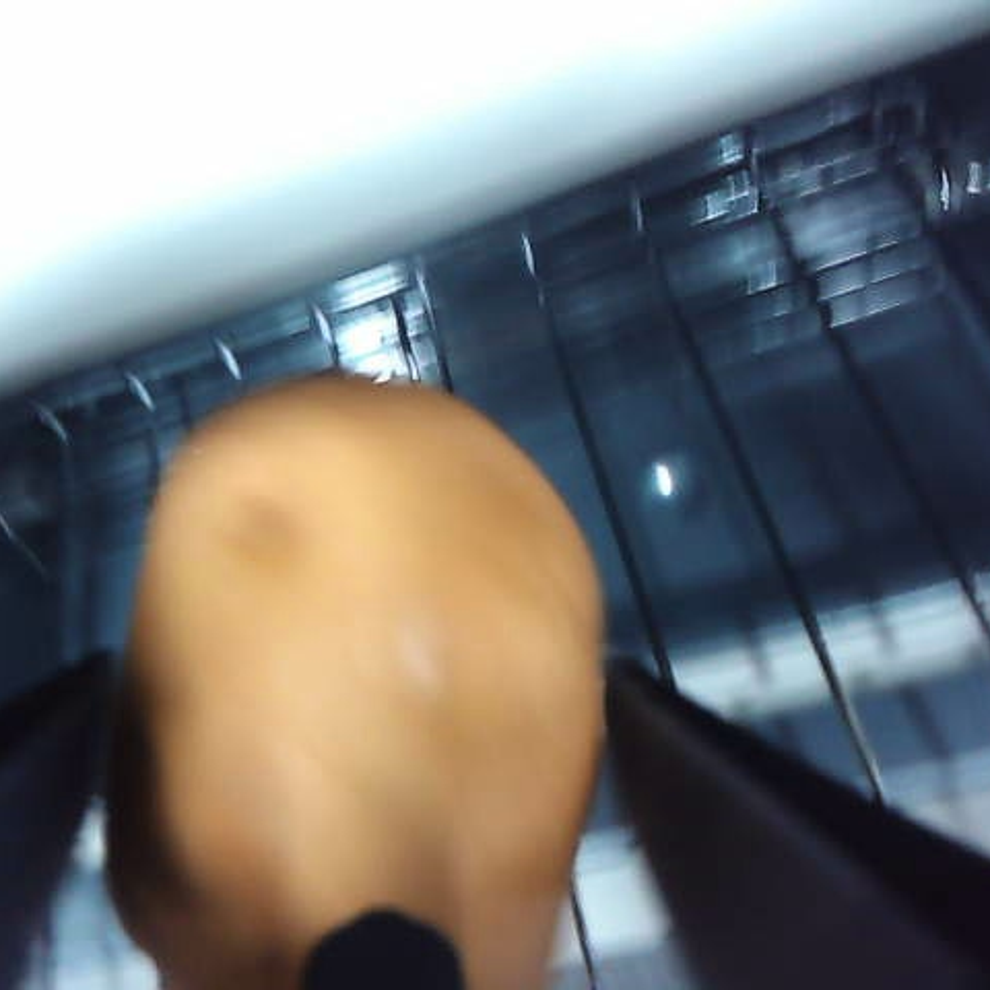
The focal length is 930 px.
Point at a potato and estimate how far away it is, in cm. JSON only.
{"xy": [366, 691], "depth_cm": 9.3}
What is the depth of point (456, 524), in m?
0.099
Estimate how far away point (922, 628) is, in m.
0.201
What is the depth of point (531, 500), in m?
0.107
